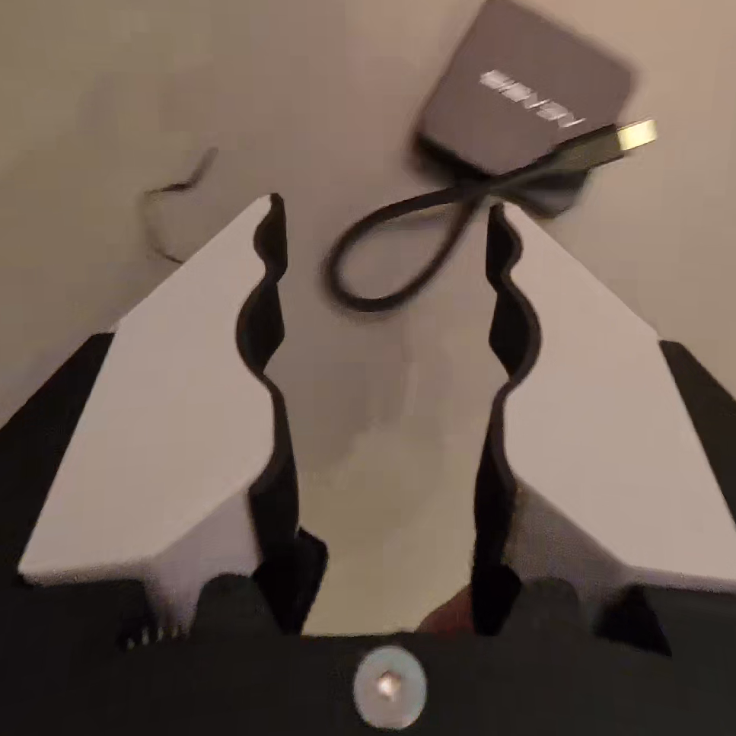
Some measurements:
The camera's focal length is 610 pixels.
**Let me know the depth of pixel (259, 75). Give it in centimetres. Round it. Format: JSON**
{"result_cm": 21}

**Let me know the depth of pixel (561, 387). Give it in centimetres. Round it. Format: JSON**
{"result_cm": 8}

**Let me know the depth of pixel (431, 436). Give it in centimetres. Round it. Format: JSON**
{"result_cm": 21}

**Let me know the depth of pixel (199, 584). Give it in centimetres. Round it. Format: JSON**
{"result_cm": 7}

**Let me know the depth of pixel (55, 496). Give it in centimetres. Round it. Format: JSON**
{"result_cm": 7}

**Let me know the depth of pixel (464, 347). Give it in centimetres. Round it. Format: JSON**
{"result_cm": 21}

